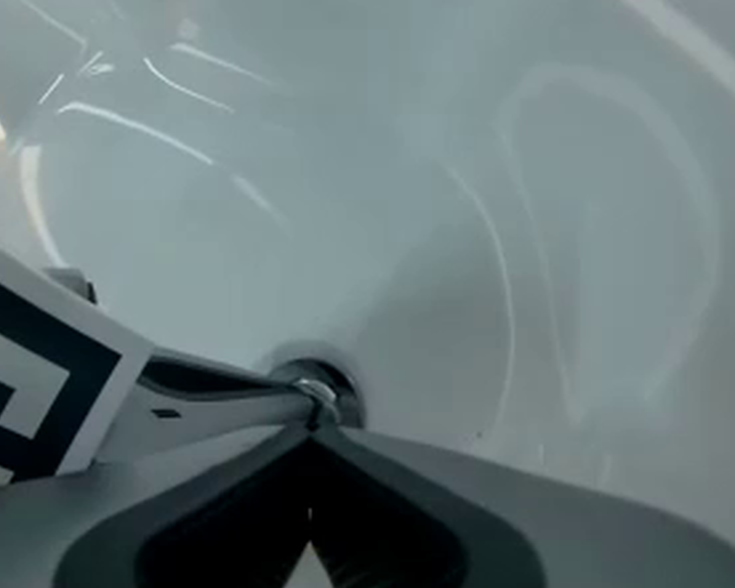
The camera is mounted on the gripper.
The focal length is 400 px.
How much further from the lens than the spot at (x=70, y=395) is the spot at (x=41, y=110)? Around 31.1 centimeters
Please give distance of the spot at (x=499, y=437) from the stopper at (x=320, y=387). Around 9.1 centimeters
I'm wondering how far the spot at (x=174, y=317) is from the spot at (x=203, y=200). Around 8.7 centimeters
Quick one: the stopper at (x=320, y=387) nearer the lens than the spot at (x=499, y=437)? No
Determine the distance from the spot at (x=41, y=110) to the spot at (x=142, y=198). Around 30.1 centimeters
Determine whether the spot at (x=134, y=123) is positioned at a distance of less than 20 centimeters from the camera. No
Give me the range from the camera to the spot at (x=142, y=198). Around 28.3 centimeters
